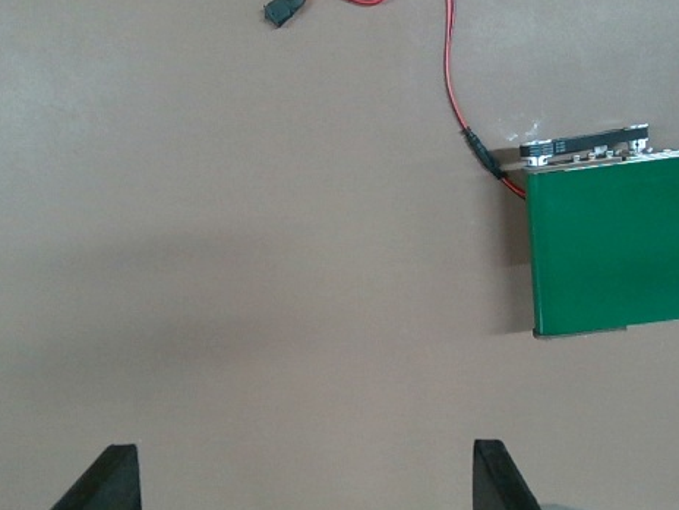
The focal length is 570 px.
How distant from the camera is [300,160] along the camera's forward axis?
54.8 centimetres

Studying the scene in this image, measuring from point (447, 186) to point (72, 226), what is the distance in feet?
1.227

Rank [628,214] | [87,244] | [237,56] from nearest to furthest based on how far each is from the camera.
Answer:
[628,214] < [237,56] < [87,244]

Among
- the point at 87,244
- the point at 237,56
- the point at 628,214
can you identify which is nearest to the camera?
the point at 628,214

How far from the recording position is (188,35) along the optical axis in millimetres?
522

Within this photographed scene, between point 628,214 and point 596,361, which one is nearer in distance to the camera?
point 628,214

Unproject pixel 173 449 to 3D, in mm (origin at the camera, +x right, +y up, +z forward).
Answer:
(-181, -212, 624)

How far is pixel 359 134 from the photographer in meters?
0.542

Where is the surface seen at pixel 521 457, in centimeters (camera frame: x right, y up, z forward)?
(20.0, -22.2, 62.2)

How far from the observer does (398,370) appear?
0.599 metres

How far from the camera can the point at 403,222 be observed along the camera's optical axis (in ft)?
1.842

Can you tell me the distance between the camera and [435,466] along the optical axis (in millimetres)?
626

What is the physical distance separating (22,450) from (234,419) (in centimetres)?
23.8

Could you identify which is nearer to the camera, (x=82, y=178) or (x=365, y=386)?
(x=82, y=178)

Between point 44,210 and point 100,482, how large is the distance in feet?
1.651

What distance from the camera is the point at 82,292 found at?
58.2 centimetres

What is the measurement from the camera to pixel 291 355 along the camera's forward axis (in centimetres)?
59.6

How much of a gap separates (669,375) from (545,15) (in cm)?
39.3

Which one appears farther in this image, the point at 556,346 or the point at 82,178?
the point at 556,346

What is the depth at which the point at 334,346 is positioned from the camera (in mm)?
593

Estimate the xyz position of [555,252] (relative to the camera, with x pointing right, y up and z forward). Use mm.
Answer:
(191, 2, 498)

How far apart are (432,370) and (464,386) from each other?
0.040 meters

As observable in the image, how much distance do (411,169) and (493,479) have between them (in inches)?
17.44
